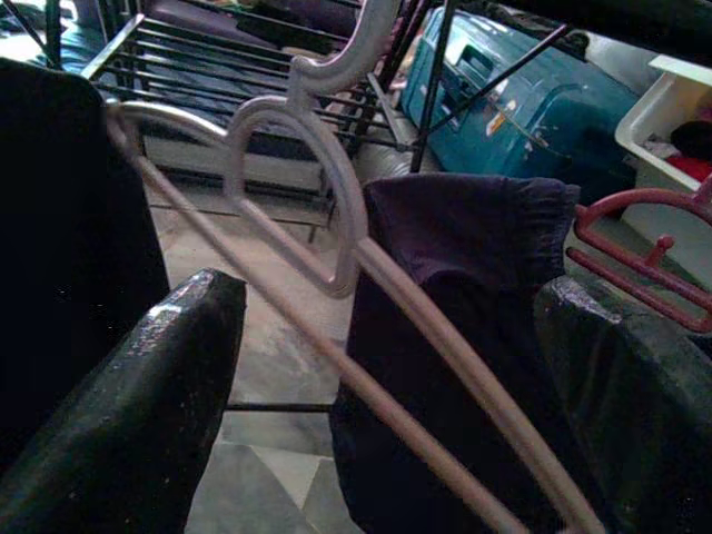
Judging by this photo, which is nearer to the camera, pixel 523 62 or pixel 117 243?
pixel 117 243

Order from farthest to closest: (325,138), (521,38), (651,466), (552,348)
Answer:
(521,38), (325,138), (552,348), (651,466)

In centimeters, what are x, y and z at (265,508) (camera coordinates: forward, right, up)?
(76.1, -15.6, -42.2)

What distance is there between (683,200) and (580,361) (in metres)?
0.18

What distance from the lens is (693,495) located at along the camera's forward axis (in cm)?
6.1

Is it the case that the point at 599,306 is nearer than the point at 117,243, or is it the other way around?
the point at 599,306

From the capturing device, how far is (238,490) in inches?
30.40

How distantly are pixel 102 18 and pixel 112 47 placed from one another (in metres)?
0.22

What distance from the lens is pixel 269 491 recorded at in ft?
2.57

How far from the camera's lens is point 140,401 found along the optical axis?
0.06 meters

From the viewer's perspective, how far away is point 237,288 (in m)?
0.09

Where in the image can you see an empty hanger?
[333, 278]

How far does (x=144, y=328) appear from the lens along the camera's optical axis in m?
0.07

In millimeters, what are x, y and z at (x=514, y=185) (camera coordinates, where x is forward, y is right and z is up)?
(244, 85, 41)

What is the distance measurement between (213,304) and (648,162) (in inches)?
29.83

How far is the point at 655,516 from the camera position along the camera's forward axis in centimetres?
6.6

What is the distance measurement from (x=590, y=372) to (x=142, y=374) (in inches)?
2.87

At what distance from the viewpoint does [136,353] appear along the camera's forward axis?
0.07 m
